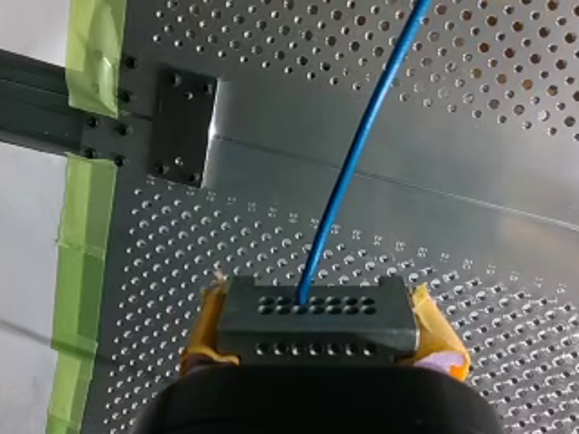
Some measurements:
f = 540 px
the spot at pixel (18, 283)-the spot at pixel (442, 141) closer to camera: spot at pixel (442, 141)
distance between the spot at pixel (18, 283) and the spot at pixel (442, 141) (inches): 17.6
the spot at pixel (105, 290) vs the spot at pixel (417, 56) farther: spot at pixel (105, 290)
line length the spot at pixel (516, 60) to the spot at pixel (417, 56) (inches): 3.0
